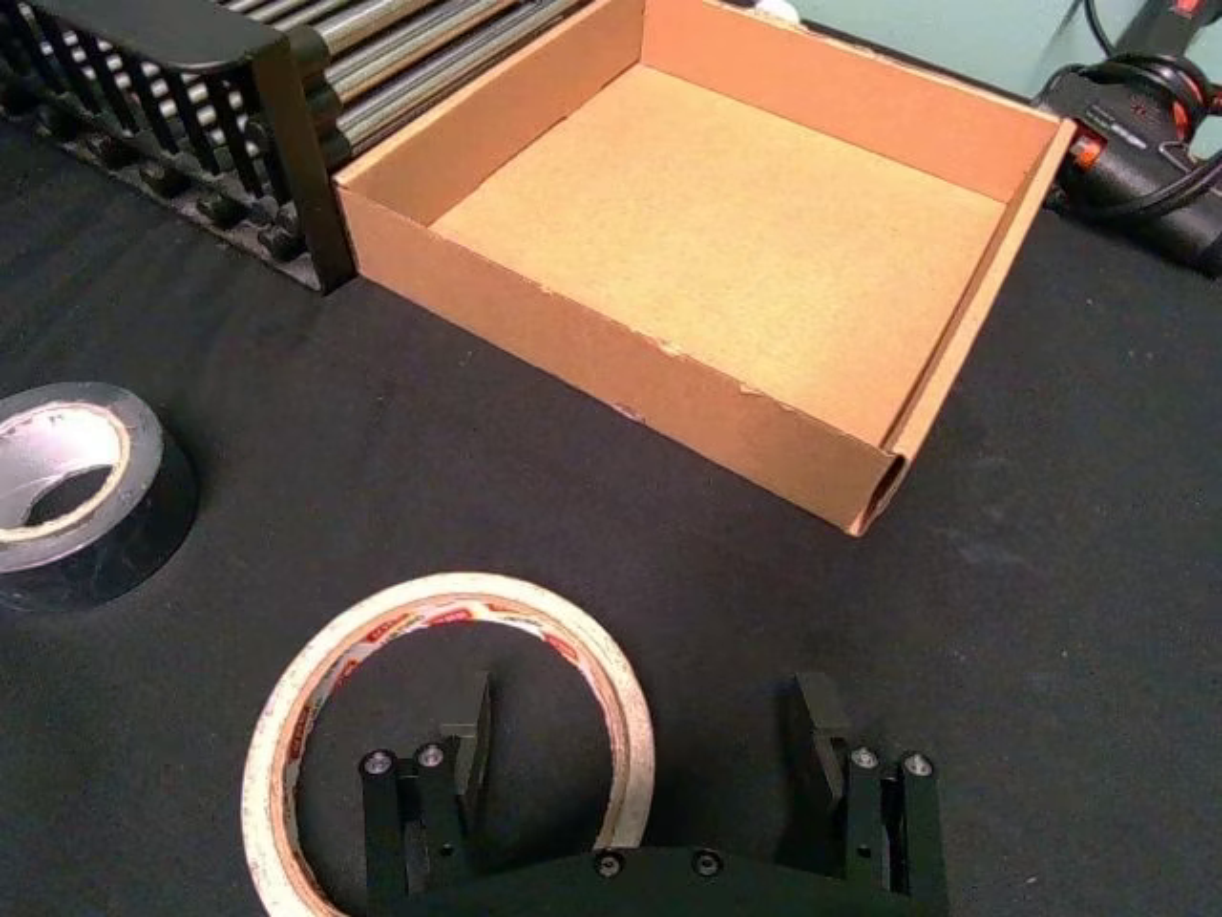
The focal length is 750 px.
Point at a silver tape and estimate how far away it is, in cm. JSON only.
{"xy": [121, 547], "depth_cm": 19.0}
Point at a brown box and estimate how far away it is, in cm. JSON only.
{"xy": [575, 365], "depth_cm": 24.1}
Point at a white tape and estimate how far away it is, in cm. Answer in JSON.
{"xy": [443, 602], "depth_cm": 20.1}
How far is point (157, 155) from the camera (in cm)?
27.9
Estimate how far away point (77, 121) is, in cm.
30.7
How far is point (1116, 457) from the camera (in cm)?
24.5
